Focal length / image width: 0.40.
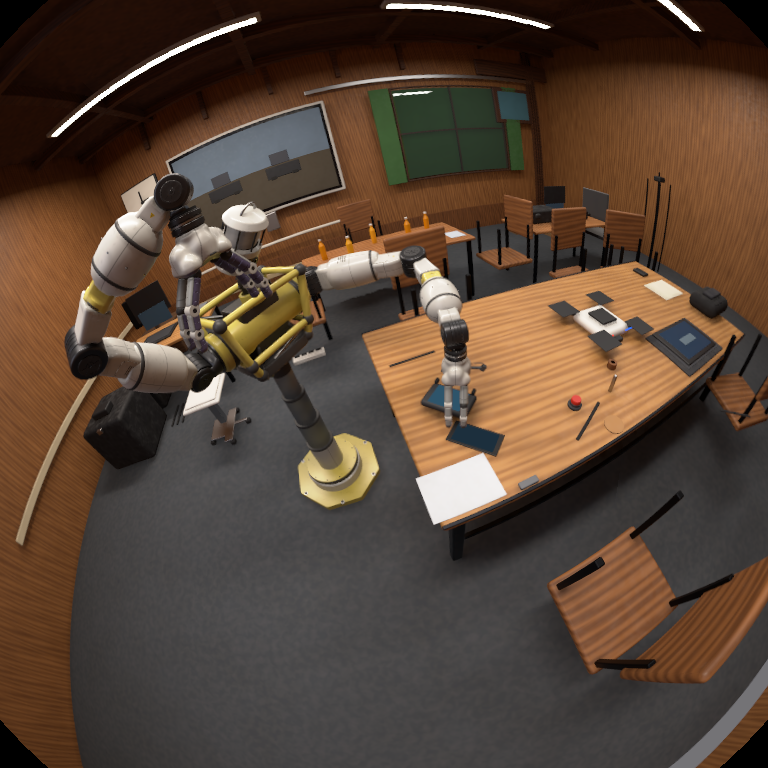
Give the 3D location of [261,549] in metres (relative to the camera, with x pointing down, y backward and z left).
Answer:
(1.085, -1.705, 0.803)

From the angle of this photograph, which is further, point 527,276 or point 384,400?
point 527,276

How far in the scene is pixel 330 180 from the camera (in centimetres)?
419.7

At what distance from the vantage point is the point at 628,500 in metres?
1.401

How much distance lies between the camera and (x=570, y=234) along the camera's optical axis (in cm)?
232.0

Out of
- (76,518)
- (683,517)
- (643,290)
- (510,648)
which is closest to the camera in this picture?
(510,648)

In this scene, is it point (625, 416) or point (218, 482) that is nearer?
point (625, 416)

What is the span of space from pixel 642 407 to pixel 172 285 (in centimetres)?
654.9

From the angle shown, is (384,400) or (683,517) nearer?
(683,517)

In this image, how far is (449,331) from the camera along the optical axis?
3.250 ft

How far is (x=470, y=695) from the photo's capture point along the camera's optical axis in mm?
895

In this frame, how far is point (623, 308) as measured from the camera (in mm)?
1599

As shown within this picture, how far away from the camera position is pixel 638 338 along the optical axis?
1.373 metres

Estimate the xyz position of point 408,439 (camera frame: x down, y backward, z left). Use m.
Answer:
(0.229, -1.253, -0.101)

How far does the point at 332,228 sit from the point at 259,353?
4.582 meters

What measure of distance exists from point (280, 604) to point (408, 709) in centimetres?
94.6

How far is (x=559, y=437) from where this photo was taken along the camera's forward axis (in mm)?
1089

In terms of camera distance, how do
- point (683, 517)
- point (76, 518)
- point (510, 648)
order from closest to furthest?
1. point (510, 648)
2. point (683, 517)
3. point (76, 518)

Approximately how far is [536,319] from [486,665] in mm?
1943

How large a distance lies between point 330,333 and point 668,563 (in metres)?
3.554

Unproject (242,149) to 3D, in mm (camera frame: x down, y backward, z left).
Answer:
(-3647, -3446, 2201)

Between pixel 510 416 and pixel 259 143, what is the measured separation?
511.0 cm

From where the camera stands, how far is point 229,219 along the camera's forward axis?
82.2 centimetres
